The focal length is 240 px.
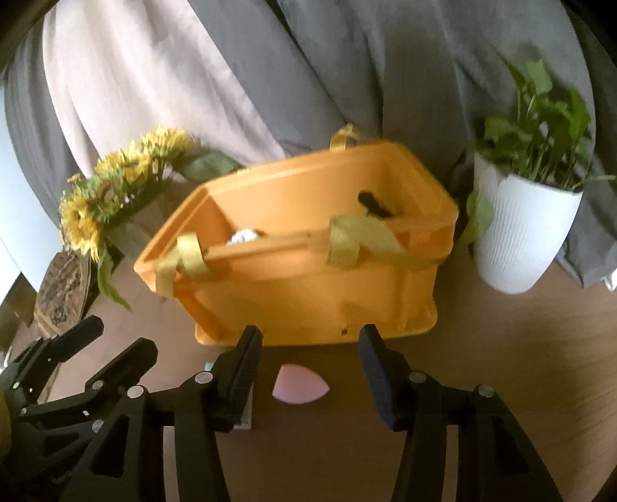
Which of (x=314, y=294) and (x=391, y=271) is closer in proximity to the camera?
(x=391, y=271)

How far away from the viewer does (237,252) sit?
0.169 meters

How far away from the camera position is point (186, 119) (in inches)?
12.82

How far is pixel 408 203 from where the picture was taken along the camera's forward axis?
0.220m

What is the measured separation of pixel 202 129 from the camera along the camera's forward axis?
0.339 m

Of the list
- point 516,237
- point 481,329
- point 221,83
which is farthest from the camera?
point 221,83

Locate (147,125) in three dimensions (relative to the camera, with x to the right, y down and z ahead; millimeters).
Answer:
(-306, -245, 347)

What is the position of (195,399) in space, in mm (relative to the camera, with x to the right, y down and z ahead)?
(-36, 46, 60)

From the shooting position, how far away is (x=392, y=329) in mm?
224

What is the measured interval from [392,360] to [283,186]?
27.3 centimetres

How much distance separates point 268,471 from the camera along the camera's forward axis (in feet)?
0.491

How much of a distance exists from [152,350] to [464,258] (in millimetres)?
355

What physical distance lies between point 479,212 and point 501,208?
3.2cm

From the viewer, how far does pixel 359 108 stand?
29.6cm

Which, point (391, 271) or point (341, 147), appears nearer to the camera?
point (391, 271)

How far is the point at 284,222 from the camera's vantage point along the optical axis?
35.0cm

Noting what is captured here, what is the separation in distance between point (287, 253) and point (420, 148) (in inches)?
9.54
